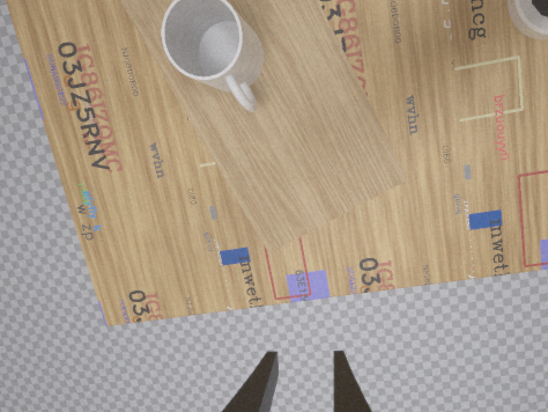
### vertical offset of the mug at (213, 44) from the tool axis in the gripper's own frame?
A: up 19.5 cm B: down 19.5 cm
A

### Which vertical adjustment, up or down in the camera picture, aims the jaws straight at point (443, 59)?
A: up B: down
A

### Whether the mug at (213, 44) is to the gripper's right.
A: No B: Yes
A

